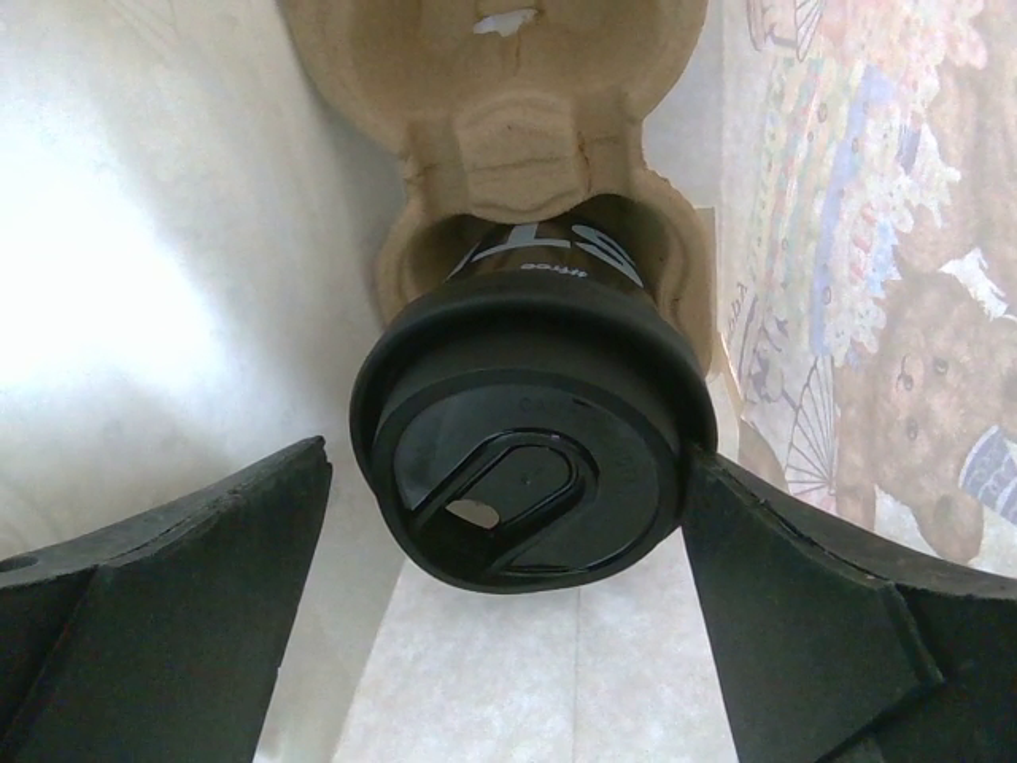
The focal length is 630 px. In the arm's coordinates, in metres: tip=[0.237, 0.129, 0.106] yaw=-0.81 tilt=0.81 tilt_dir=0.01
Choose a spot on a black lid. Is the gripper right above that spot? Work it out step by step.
Black lid: pixel (528, 409)
Where the gripper would land: (498, 455)
Error right in the picture ≈ -0.002 m
Error up in the picture ≈ 0.017 m
Picture right, in the arm's axes = (cos(yaw), sin(yaw)) = (cos(-0.81), sin(-0.81)) = (0.689, -0.724)
Picture up, in the arm's axes = (-sin(yaw), cos(yaw)) = (0.724, 0.689)
Move = error right × picture right + error up × picture up = -0.002 × (0.689, -0.724) + 0.017 × (0.724, 0.689) = (0.011, 0.013) m
Goal = tip + move = (0.237, 0.129) + (0.011, 0.013) = (0.248, 0.142) m
Length of the move = √(0.011² + 0.013²) = 0.017 m
Lined up (within 0.02 m)? 0.017 < 0.02, so yes
